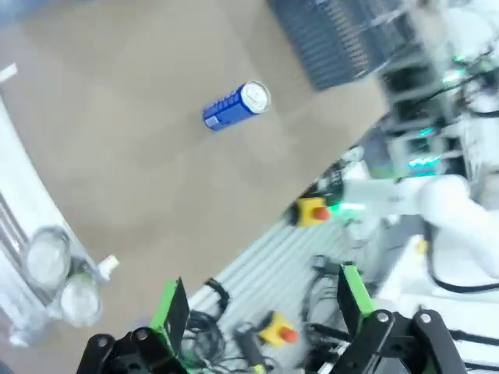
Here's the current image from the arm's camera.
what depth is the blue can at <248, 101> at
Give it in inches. Maybe 15.9 in.
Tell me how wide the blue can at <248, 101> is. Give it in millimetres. 47 mm
